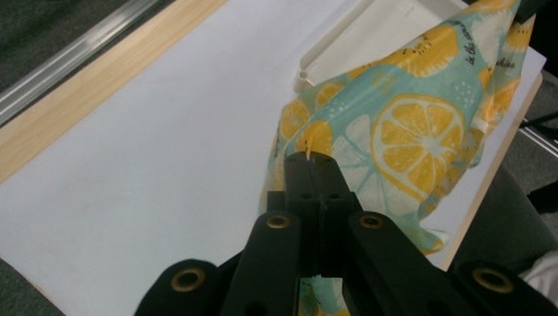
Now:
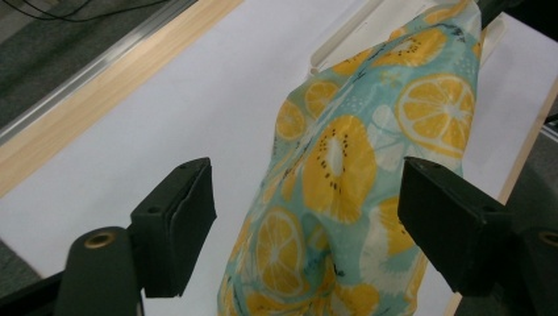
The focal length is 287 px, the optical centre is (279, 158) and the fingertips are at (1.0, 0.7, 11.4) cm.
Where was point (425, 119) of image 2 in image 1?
[399, 147]
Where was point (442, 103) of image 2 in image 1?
[423, 134]
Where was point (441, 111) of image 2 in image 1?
[418, 143]
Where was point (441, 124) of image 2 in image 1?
[413, 158]
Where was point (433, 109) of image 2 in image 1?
[410, 139]
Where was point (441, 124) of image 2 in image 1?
[413, 158]
